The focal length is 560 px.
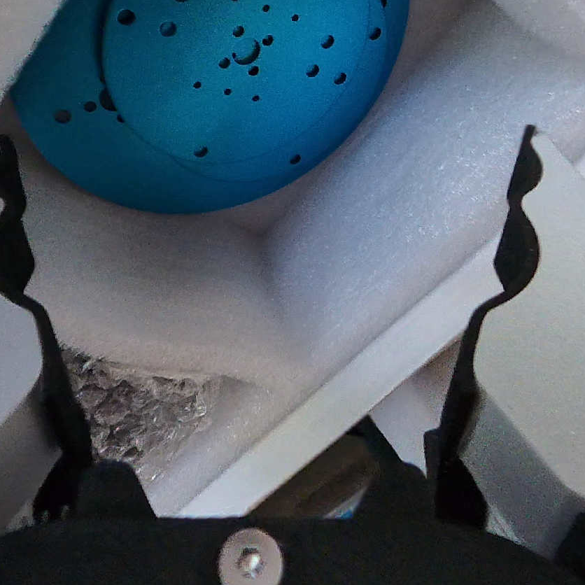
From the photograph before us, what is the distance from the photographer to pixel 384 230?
0.175m

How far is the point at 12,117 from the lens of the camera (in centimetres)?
15.4

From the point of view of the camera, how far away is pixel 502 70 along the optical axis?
0.155 m

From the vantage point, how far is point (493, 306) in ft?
0.278

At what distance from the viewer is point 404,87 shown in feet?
0.613

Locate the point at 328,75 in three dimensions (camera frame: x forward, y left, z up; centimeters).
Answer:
(17.1, -1.2, 7.1)

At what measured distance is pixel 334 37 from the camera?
0.160 m

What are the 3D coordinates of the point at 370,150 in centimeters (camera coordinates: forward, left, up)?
(19.2, -2.7, 5.1)

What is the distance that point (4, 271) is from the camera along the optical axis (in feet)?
0.312

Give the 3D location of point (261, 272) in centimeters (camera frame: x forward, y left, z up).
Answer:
(20.8, 1.2, 1.0)

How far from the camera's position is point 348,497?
2.110 m

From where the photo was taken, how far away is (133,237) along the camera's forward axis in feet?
0.572
